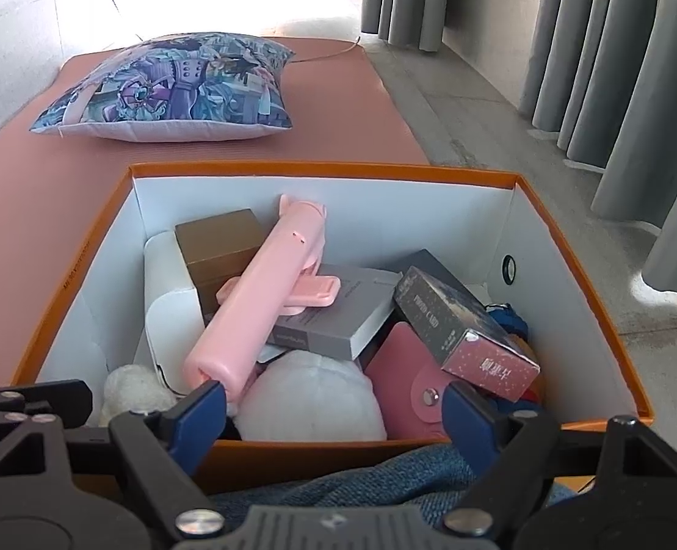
<question>what depth is the orange cardboard box at pixel (557, 318) at
A rough figure will do.</question>
<answer>0.27m</answer>
<question>what depth is the point at (641, 144) at
A rough figure will do.</question>
<answer>0.43m</answer>
<question>what depth is the point at (434, 223) at
A rough figure will do.</question>
<answer>0.35m</answer>
<question>what depth is the point at (387, 30) at
A rough figure will do.</question>
<answer>1.03m</answer>
<question>what depth is the point at (17, 329) at
A rough figure will do.</question>
<answer>0.33m</answer>
<question>what depth is the point at (333, 334) at
A rough figure will do.</question>
<answer>0.24m</answer>
<question>camera to the point at (303, 365) distance pls
A rough figure will do.</question>
<answer>0.24m</answer>
